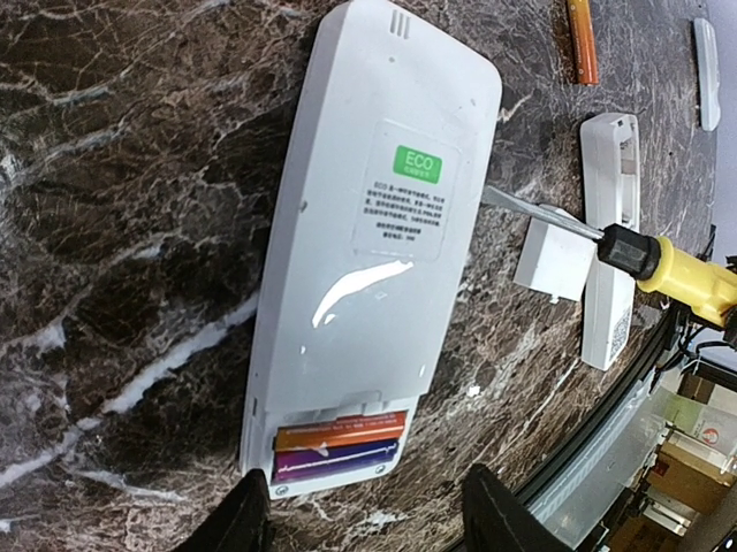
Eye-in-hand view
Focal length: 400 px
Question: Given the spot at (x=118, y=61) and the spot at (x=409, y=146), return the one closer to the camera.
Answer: the spot at (x=118, y=61)

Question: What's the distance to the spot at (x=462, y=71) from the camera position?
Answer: roughly 9.1cm

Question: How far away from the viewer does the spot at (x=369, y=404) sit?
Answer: roughly 10.8cm

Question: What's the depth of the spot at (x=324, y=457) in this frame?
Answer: roughly 10.5cm

